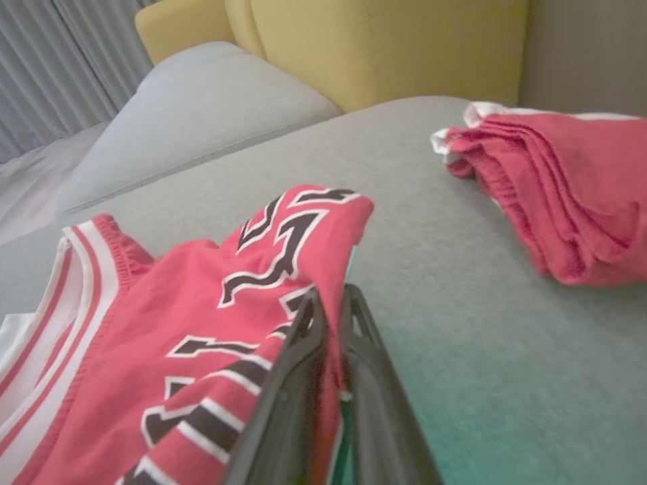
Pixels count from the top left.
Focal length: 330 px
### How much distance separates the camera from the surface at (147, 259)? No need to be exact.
approximately 21 cm

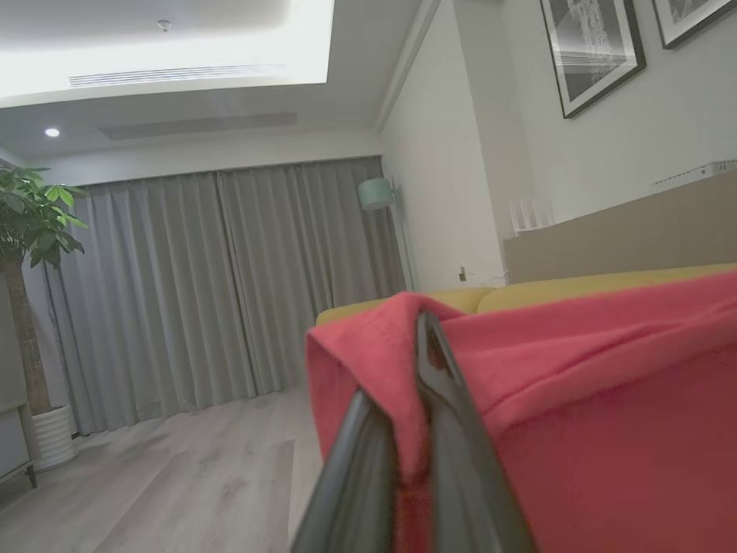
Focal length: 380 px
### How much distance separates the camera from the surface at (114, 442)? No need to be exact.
approximately 280 cm

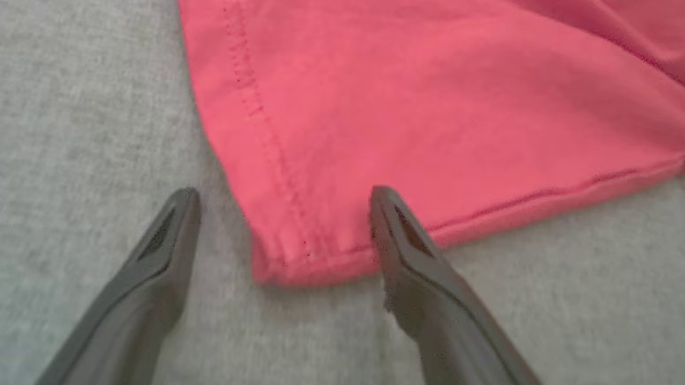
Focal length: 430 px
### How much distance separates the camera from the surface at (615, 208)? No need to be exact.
approximately 17 cm

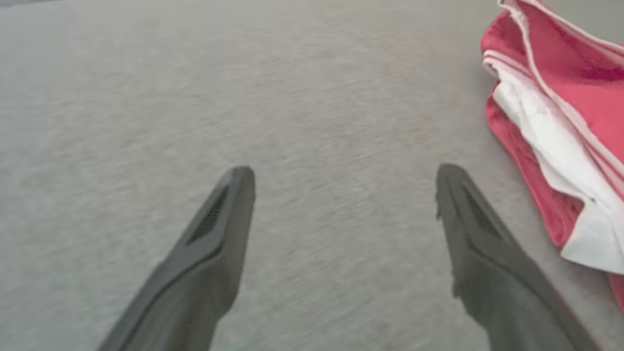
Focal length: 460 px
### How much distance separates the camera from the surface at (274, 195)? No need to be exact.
approximately 17 cm

